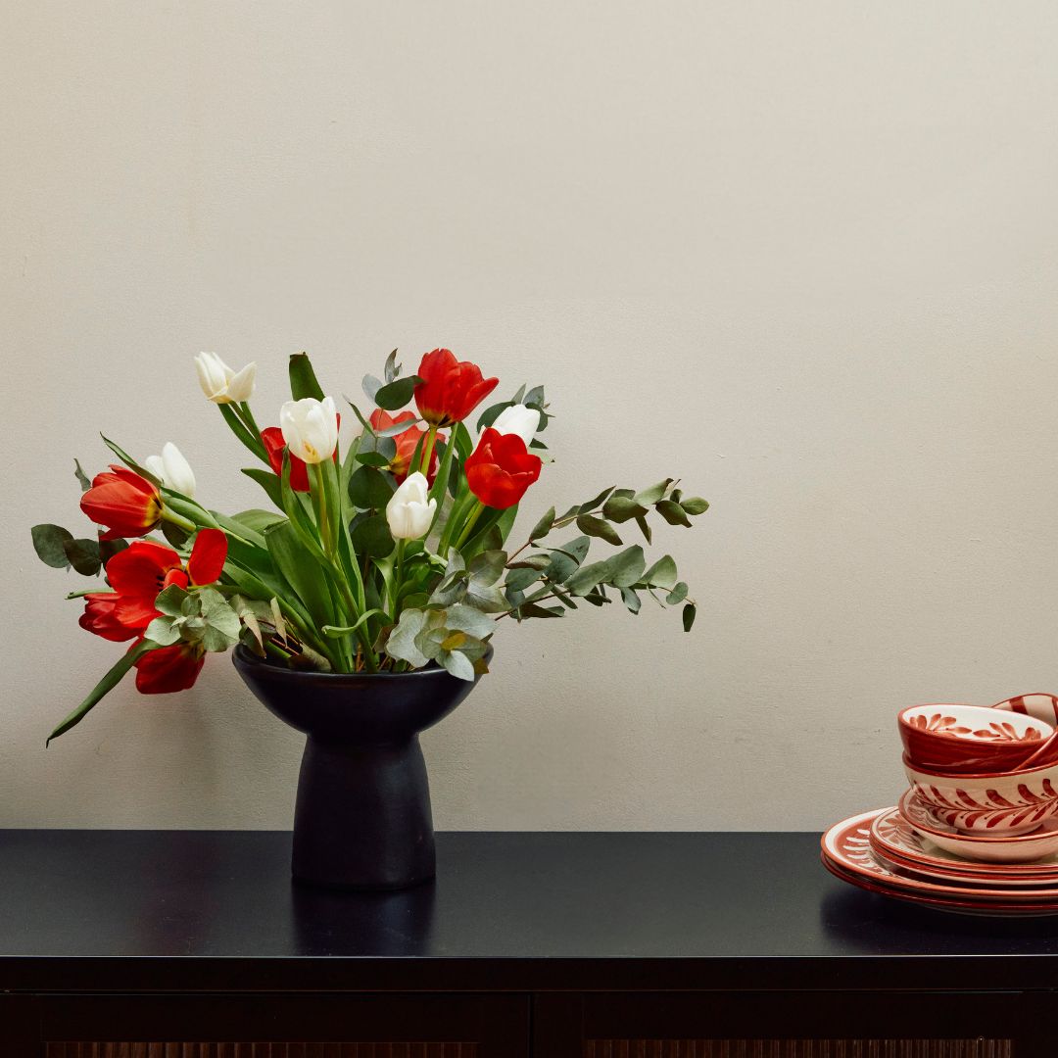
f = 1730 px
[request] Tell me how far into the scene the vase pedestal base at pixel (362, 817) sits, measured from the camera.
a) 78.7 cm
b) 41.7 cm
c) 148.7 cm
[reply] c)
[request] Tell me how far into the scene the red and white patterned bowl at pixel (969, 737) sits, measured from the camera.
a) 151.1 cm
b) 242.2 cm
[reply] a)
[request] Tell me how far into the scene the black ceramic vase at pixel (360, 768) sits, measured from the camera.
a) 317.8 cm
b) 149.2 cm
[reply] b)
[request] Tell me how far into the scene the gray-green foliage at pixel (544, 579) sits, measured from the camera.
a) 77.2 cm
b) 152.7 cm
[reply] b)
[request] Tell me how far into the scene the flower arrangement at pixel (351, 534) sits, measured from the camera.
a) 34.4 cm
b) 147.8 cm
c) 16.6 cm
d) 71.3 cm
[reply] b)
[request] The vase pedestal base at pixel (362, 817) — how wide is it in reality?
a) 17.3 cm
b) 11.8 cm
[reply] b)
